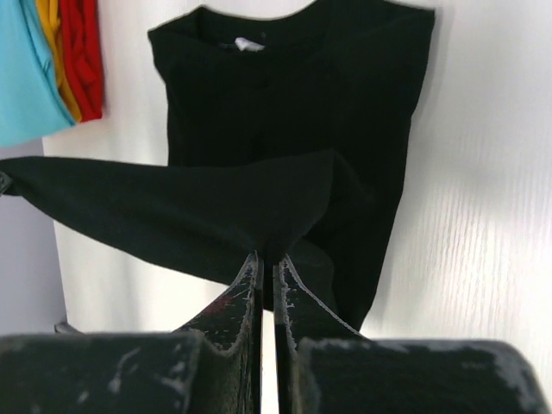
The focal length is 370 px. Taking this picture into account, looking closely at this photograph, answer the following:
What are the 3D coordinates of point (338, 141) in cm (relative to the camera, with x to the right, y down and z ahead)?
(4.8, -5.0, 28.4)

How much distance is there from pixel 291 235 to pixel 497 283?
169 millimetres

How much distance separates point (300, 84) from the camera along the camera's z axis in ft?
0.983

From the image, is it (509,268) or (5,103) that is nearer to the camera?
(509,268)

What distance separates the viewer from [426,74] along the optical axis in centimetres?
24.4

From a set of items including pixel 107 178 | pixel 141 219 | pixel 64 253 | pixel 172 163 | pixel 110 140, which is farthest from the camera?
pixel 64 253

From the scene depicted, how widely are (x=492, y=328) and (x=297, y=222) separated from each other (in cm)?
17.9

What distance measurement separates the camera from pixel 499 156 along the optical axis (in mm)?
225

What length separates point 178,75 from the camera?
0.380 m

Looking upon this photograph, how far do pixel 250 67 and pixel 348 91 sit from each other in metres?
0.102

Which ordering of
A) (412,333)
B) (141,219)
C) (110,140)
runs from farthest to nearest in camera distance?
(110,140), (412,333), (141,219)

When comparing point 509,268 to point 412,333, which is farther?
point 412,333

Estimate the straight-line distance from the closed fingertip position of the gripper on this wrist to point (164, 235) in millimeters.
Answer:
78

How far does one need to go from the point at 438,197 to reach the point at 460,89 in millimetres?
70

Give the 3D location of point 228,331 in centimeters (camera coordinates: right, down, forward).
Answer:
(-0.9, 2.5, 7.5)

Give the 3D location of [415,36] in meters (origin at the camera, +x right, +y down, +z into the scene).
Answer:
(0.090, -0.110, 0.238)

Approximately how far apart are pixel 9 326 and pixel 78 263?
0.788 feet

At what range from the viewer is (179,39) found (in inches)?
14.57

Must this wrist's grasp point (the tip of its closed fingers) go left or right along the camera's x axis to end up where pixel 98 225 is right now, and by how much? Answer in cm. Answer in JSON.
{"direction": "left", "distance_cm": 10.9}

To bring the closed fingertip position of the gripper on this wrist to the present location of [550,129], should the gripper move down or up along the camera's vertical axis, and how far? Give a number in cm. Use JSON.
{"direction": "up", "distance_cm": 6.5}

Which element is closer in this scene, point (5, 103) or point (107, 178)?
point (107, 178)

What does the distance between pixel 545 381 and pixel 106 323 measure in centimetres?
60.5

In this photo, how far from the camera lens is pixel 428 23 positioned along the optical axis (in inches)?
9.11

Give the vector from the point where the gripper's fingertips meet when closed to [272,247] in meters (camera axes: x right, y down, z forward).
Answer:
(0.000, -0.006, -0.010)

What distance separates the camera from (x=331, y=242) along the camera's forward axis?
28.6 centimetres

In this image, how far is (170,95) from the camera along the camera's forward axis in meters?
0.396

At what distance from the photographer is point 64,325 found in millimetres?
781
